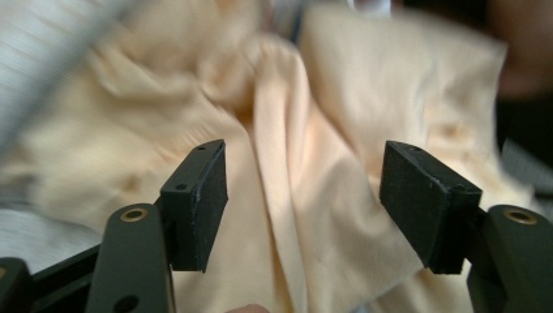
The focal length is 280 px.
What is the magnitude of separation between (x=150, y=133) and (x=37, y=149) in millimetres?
51

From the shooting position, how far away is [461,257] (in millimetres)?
73

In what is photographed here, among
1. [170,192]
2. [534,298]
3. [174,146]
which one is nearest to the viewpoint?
[534,298]

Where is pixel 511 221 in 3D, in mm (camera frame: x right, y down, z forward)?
(52, 14, 62)

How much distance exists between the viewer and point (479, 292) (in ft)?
0.21

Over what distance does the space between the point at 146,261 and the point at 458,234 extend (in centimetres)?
7.3

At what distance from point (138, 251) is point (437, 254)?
0.236 feet

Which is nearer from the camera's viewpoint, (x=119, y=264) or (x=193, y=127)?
(x=119, y=264)

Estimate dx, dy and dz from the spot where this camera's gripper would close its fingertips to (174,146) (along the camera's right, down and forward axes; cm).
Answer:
(-6.9, -1.3, 5.0)

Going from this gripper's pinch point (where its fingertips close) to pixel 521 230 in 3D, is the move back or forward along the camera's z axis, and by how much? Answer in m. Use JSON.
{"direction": "back", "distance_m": 0.054}

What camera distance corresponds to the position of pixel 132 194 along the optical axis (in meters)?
0.14

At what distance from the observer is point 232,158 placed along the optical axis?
161 millimetres

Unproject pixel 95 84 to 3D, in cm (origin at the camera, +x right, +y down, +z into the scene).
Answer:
(-10.4, -4.2, 16.1)

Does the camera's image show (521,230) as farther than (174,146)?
No

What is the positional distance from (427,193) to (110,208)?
13.3 centimetres

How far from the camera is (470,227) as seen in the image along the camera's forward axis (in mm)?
69

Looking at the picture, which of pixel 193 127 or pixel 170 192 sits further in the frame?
pixel 193 127

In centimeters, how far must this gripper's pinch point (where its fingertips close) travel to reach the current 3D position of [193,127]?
8.3

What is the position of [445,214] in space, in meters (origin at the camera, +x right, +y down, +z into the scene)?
(0.042, 0.014, 0.070)

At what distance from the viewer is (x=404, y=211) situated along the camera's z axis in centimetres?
9.0

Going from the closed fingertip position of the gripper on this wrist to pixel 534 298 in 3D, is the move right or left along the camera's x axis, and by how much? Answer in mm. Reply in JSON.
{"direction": "right", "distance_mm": 32}

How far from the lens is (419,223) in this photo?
8.1 centimetres

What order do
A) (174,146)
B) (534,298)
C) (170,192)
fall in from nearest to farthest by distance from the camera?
(534,298)
(170,192)
(174,146)

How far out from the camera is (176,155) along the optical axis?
0.16 metres

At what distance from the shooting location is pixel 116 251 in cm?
5.6

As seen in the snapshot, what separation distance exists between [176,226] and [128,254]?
0.02 meters

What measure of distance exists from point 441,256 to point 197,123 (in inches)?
5.46
